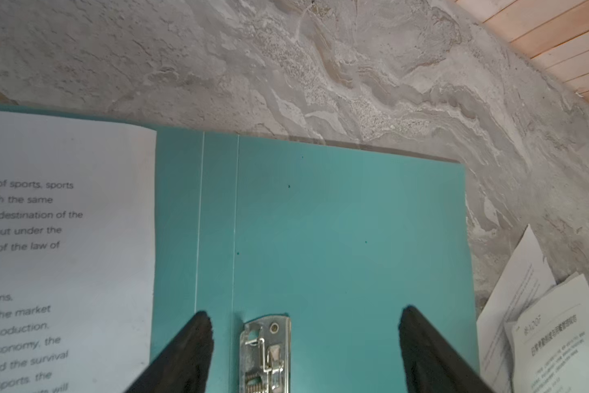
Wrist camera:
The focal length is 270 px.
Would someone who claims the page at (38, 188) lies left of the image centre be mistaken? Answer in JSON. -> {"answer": "no"}
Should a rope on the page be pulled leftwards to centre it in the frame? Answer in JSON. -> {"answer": "no"}
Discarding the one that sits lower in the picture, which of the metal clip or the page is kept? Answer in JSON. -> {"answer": "the page"}
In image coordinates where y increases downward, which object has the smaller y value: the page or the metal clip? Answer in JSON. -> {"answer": "the page"}
